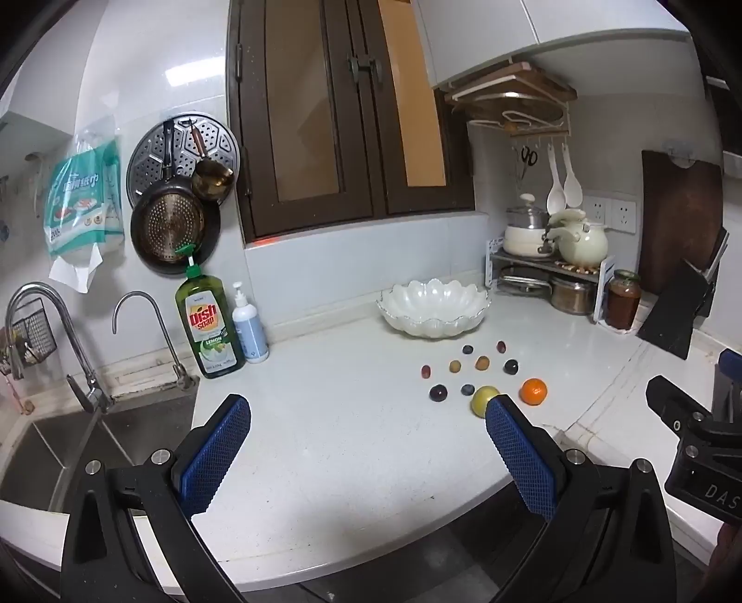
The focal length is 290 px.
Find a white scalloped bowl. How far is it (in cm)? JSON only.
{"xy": [434, 311], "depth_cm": 77.1}
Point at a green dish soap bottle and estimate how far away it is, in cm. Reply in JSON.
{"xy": [199, 298], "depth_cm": 51.0}
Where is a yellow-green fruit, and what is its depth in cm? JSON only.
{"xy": [485, 392], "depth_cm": 39.0}
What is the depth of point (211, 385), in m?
0.546
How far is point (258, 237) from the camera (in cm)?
68.7
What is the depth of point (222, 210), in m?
0.567
